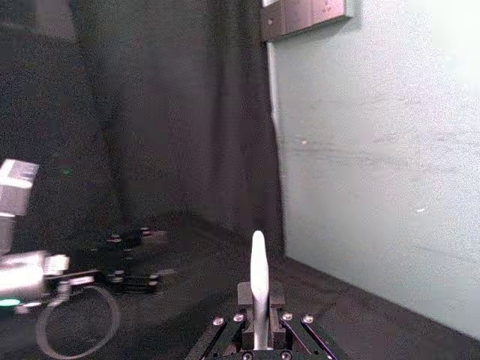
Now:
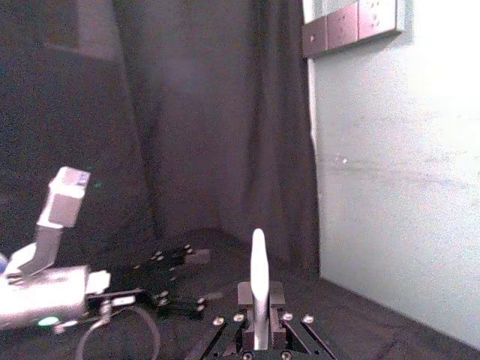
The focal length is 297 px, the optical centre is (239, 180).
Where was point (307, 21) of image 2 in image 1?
[265, 4]
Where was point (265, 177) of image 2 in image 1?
[230, 159]
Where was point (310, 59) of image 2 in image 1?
[269, 42]
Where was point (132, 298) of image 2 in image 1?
[90, 278]
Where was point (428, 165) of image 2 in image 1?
[377, 145]
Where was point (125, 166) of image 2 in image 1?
[88, 152]
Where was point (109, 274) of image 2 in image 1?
[66, 257]
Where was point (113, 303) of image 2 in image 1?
[72, 283]
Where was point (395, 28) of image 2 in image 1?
[345, 14]
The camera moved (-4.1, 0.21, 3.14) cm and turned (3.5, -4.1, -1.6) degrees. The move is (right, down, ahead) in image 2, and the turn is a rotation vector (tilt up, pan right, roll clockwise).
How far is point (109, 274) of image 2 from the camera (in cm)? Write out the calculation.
Match in image 1: (66, 257)
Lens distortion: small
Corrected for the turn = (66, 257) rotated by (-3.5, 4.1, 1.6) degrees = (88, 269)
Shift in x = 88 - 109 = -21 px
Pixels from centre = 88 - 239 = -151 px
Depth = (focal length · move right - pixels from centre · move ahead) / shift = (297 · (-4.1) - (-151) · 3.14) / (-21) = (-1217.7 - (-474.14)) / (-21) = -743.56 / (-21) = 35.4 cm
